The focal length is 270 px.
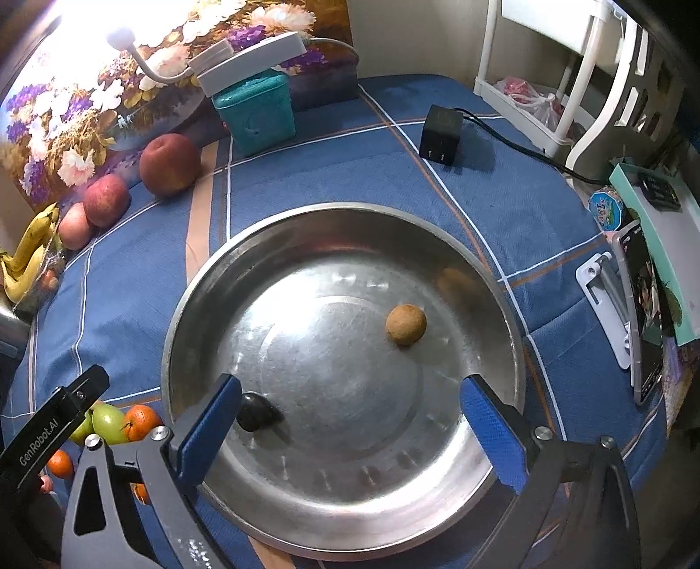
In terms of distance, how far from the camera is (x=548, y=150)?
274 mm

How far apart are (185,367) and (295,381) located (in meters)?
0.08

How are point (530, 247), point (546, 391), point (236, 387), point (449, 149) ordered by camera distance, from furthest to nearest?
1. point (449, 149)
2. point (530, 247)
3. point (546, 391)
4. point (236, 387)

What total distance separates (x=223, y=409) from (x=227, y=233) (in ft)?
0.55

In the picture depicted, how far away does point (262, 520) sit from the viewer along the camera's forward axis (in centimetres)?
11.4

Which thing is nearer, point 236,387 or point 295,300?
point 236,387

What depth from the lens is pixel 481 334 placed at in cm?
15.8

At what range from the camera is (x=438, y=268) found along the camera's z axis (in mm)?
174

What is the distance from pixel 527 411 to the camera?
146mm

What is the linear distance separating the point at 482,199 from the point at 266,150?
0.23m

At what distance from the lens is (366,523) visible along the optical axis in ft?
0.40

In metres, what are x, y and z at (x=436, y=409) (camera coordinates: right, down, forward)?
(0.056, 0.069, 0.156)

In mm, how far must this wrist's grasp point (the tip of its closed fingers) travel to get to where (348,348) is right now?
47

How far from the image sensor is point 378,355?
0.567ft

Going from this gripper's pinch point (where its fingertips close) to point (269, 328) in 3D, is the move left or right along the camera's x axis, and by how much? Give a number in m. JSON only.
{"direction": "left", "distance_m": 0.057}

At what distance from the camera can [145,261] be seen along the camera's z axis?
8.40 inches

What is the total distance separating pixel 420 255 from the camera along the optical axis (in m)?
0.18

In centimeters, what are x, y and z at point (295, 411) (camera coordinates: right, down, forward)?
(-3.5, 7.2, 16.3)

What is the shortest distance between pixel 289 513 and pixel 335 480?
38 mm

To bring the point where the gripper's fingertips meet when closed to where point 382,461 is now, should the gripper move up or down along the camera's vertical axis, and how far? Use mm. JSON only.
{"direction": "down", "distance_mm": 64}

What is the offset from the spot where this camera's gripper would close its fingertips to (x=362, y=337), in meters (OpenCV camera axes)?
(0.008, -0.012, 0.049)

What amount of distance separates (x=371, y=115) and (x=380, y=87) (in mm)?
101

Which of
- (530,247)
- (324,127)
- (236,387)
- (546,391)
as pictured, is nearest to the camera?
(236,387)

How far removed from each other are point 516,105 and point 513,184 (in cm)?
22.5

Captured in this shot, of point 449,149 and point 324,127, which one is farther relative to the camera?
point 324,127

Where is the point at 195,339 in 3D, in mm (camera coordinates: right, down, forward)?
(-108, 27, 165)

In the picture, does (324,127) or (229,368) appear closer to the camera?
(229,368)
